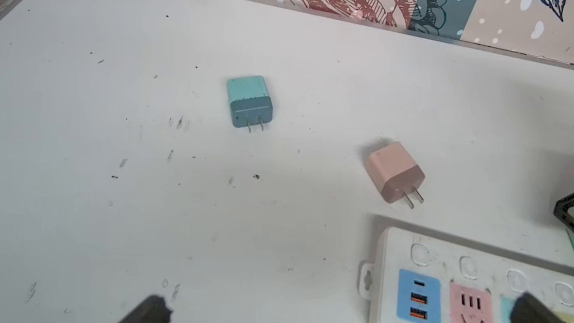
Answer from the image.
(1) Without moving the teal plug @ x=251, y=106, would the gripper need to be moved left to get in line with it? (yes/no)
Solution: yes
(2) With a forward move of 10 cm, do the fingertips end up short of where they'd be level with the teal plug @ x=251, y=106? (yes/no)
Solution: yes
